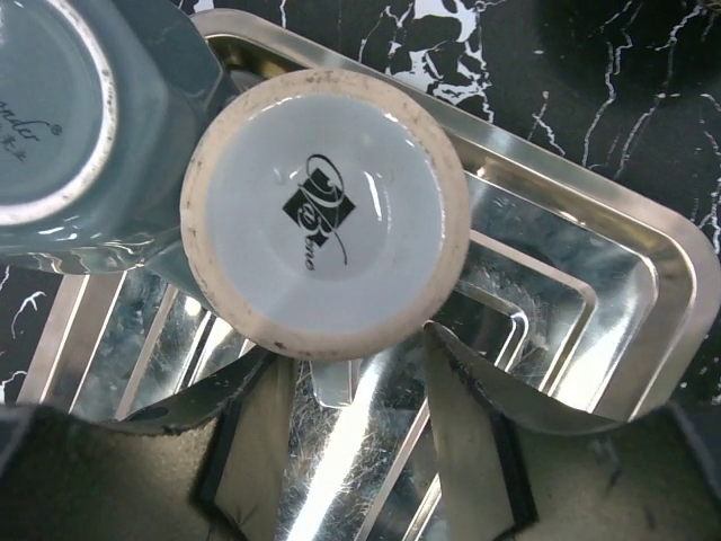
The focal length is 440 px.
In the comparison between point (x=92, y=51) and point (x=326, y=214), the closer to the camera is point (x=92, y=51).
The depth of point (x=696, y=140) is 18.4 cm.
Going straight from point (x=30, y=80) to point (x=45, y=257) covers 3.7 cm.
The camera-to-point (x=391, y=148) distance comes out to 9.5 cm.
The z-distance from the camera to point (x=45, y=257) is 9.6 cm.
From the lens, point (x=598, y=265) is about 19.0 cm away.
